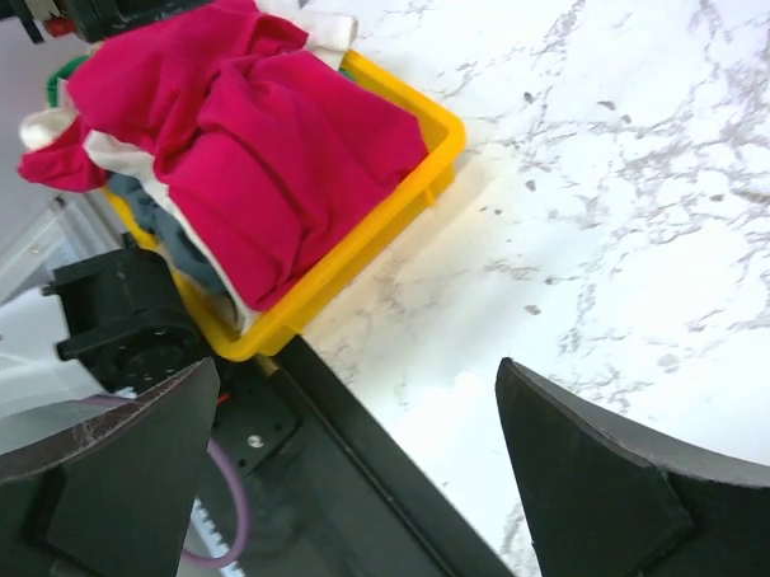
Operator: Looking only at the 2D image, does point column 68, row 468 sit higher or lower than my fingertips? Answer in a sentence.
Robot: Point column 68, row 468 is lower in the 2D image.
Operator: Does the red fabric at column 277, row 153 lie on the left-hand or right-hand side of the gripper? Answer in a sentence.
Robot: To grasp the red fabric at column 277, row 153, the jaws have to slide left.
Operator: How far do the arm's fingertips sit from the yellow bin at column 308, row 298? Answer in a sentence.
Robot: The yellow bin at column 308, row 298 is located 21.6cm from the end effector's fingertips.
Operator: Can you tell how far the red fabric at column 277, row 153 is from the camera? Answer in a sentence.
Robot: The red fabric at column 277, row 153 sits 32.4cm from the camera.
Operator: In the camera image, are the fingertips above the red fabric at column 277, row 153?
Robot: No.
